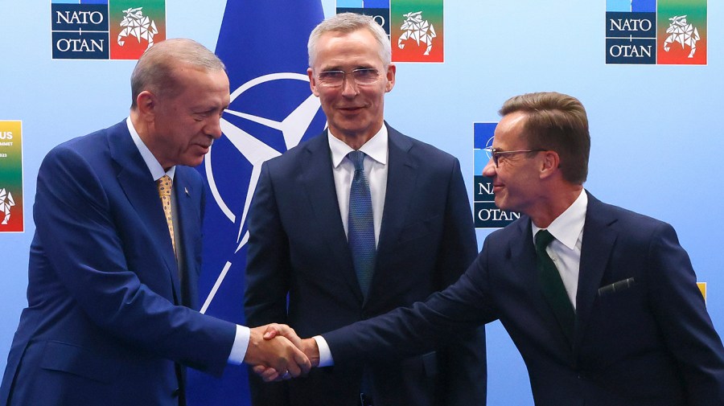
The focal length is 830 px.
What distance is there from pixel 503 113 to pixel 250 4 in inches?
45.7

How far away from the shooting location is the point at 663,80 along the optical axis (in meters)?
4.29

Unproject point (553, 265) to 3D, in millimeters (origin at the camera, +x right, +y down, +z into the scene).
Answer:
(506, 165, 2189)

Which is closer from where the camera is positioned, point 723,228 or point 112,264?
point 112,264

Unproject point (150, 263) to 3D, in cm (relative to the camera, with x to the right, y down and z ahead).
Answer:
(-57, 16, 224)

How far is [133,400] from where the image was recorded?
2.19 m

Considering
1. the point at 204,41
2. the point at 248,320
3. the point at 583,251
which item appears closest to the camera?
the point at 583,251

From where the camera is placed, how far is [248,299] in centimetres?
251

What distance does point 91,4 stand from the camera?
4.01 metres

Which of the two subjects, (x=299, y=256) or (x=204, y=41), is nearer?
(x=299, y=256)

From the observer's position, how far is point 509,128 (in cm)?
230

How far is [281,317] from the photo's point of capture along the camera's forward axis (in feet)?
8.45

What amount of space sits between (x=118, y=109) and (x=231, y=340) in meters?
1.98

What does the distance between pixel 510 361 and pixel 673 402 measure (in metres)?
2.20

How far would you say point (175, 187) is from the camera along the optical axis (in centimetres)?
245

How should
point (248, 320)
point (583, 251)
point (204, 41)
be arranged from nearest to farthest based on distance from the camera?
point (583, 251), point (248, 320), point (204, 41)

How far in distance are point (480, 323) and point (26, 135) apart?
2515 mm

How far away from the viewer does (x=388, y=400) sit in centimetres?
241

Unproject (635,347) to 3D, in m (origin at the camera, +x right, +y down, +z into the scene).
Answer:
(0.68, 0.36, 2.06)

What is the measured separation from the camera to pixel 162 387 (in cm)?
227

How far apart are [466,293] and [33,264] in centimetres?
121

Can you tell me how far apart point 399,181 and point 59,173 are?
37.1 inches
